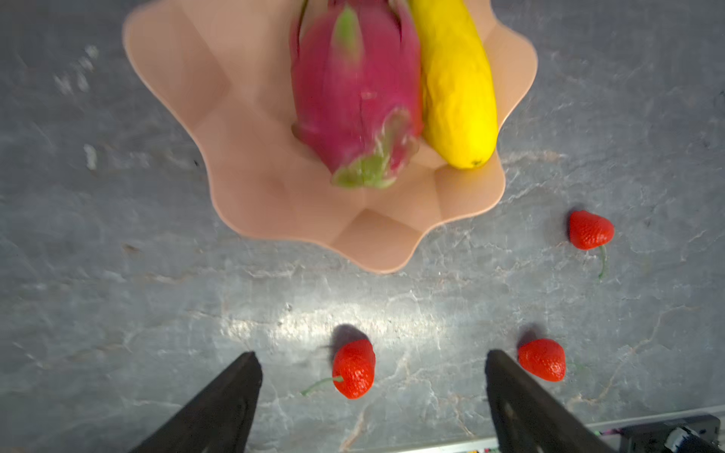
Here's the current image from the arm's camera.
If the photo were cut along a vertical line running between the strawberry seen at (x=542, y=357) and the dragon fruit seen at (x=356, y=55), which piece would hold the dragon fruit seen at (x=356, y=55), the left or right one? Left.
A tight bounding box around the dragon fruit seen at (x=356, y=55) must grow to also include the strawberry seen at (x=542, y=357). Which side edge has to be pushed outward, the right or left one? Right.
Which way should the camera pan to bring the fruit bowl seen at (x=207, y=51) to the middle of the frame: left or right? Left.
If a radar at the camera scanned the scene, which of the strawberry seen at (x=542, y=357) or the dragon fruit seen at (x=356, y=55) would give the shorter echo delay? The dragon fruit.
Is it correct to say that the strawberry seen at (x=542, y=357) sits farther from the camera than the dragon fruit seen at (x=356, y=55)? Yes.
